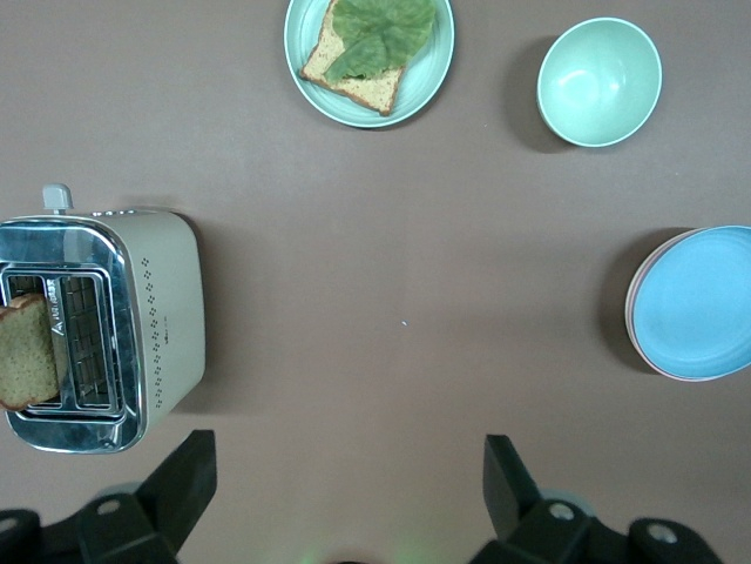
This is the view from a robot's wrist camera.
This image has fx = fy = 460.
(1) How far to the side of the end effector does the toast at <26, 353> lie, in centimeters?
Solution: left by 34 centimeters
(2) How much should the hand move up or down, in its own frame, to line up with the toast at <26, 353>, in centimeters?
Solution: down by 3 centimeters
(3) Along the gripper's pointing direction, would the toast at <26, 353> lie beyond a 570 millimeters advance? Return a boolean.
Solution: false
